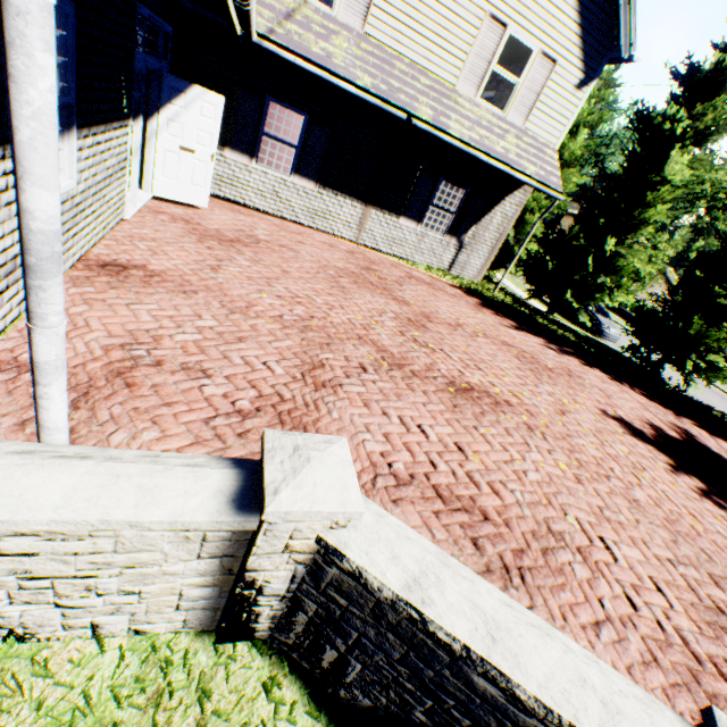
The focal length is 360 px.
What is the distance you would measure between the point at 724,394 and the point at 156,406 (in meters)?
29.7

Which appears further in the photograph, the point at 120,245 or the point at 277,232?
the point at 277,232

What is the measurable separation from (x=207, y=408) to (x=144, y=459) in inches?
71.8

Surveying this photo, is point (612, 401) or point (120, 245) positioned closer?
point (120, 245)

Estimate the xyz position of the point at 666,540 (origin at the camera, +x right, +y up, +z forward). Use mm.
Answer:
(3416, -1993, 4102)

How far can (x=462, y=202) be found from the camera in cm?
1115

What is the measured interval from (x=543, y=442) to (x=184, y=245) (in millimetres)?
6516

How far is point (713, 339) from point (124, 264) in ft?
49.8

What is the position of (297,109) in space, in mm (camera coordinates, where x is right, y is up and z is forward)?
(-1620, 6188, 8859)

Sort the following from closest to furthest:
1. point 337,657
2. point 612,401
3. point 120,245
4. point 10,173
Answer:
point 337,657, point 10,173, point 120,245, point 612,401

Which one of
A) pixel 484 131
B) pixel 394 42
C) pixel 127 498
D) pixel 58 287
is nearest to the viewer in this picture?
pixel 58 287

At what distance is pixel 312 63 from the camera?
7.47m

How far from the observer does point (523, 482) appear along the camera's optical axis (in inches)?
155

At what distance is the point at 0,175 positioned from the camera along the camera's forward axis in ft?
9.16

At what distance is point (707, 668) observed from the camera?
9.47 ft

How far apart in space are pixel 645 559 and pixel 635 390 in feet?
20.8

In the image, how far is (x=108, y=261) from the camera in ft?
16.4

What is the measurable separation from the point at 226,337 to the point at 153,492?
3167 millimetres

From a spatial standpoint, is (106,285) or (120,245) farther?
(120,245)

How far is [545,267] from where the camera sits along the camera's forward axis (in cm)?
1673

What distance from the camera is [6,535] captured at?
1.38m

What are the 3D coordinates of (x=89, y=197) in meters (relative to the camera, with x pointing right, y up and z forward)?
(-3.43, 2.08, 4.54)

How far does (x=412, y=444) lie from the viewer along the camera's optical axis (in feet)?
12.7
